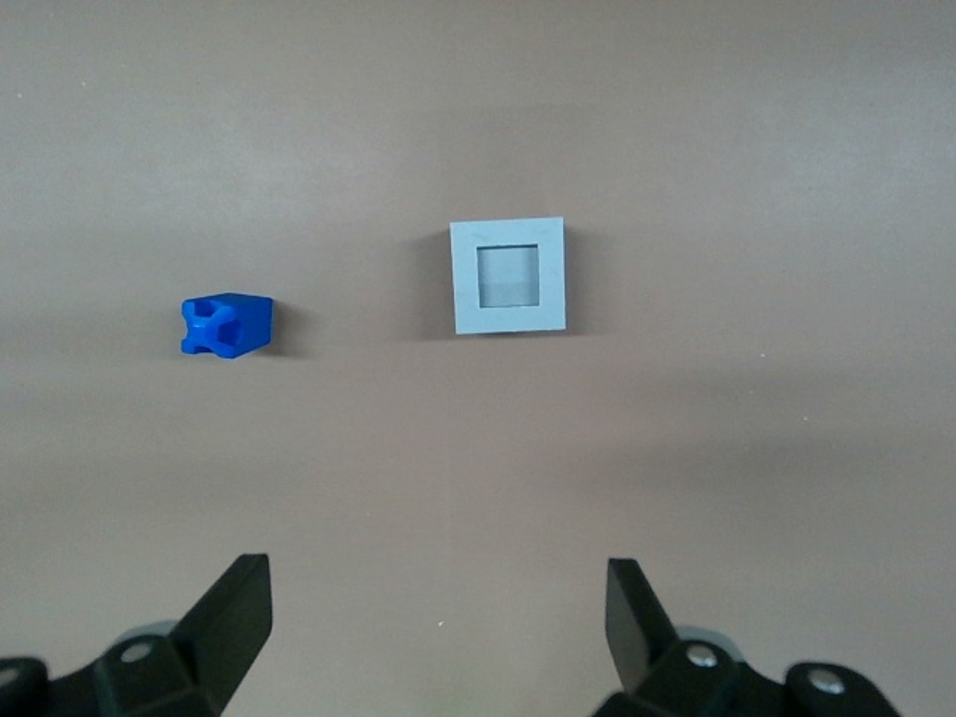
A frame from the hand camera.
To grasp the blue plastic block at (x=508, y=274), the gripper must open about 3.4 inches.
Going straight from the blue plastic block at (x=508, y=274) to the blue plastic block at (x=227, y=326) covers 9.3 inches.
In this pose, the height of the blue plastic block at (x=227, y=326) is 3.5 inches.
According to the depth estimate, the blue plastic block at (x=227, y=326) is 18.6 inches from the camera.
